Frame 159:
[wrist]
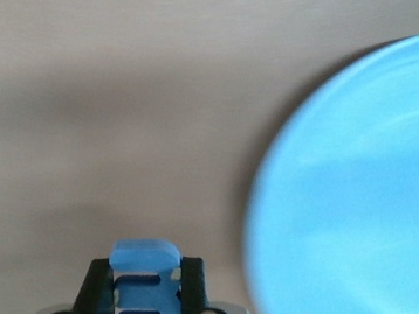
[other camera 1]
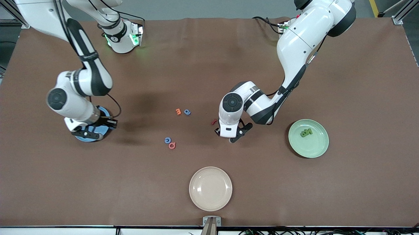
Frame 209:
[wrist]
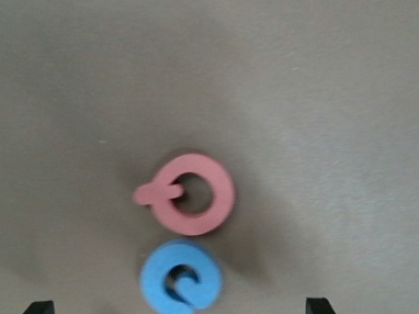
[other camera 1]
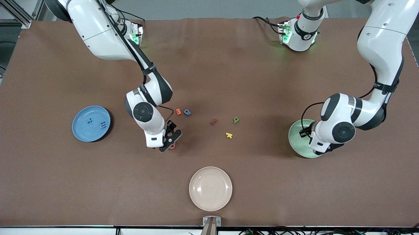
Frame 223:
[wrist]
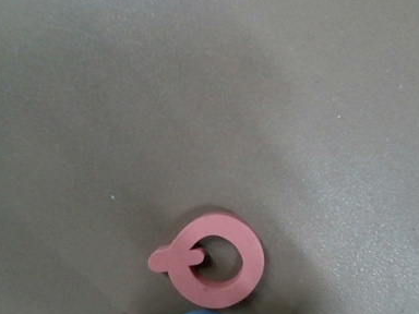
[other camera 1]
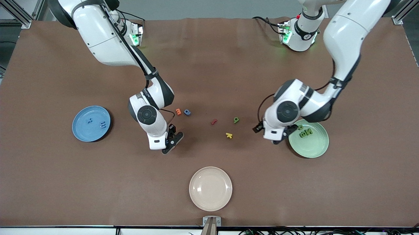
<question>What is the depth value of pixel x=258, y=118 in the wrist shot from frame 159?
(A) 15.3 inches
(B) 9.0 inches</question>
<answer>B</answer>
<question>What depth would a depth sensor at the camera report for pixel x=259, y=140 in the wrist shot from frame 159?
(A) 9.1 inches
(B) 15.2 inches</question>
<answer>A</answer>
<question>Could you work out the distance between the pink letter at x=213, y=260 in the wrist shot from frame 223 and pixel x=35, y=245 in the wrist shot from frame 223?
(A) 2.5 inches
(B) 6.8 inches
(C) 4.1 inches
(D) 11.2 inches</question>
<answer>A</answer>
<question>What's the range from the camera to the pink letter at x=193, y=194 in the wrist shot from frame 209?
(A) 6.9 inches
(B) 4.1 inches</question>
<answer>A</answer>
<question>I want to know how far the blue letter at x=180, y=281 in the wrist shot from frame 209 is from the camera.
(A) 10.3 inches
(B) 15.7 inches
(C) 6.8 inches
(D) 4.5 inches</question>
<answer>C</answer>
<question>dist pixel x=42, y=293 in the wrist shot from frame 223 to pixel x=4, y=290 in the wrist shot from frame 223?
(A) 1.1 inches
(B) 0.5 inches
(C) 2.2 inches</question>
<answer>B</answer>
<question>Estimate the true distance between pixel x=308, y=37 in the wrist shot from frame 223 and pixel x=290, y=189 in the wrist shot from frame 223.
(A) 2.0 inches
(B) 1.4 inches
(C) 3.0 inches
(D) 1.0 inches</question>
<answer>A</answer>
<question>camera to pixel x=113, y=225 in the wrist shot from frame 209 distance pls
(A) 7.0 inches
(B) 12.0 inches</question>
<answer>A</answer>
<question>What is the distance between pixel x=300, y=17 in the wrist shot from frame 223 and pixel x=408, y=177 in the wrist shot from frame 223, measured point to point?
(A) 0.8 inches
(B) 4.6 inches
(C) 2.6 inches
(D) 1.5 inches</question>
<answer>C</answer>
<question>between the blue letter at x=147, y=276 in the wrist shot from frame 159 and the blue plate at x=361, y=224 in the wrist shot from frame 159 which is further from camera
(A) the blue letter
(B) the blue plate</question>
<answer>B</answer>
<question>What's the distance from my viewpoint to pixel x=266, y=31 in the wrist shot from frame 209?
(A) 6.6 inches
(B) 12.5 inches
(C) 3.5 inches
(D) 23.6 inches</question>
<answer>A</answer>
